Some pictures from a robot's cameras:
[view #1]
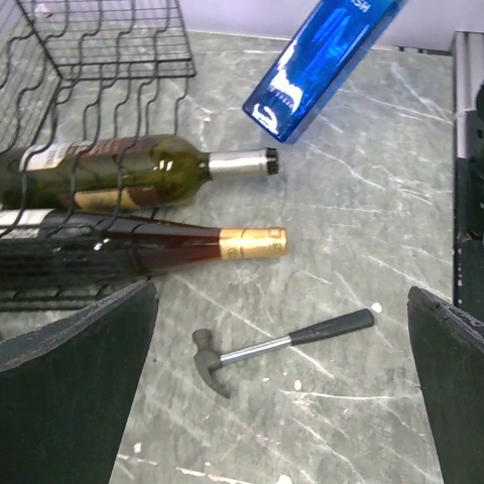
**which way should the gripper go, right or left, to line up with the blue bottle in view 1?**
right

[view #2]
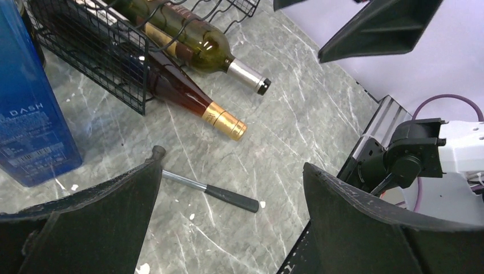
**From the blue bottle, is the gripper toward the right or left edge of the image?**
right

